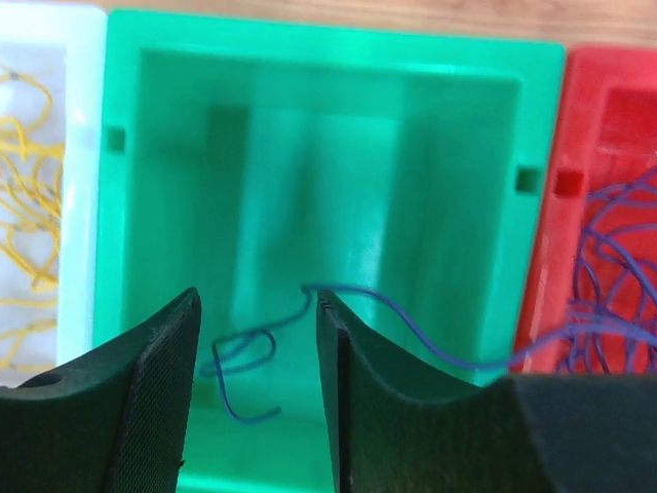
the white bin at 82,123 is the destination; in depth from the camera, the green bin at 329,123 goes closer
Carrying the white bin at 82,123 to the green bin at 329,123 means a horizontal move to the right in the frame.
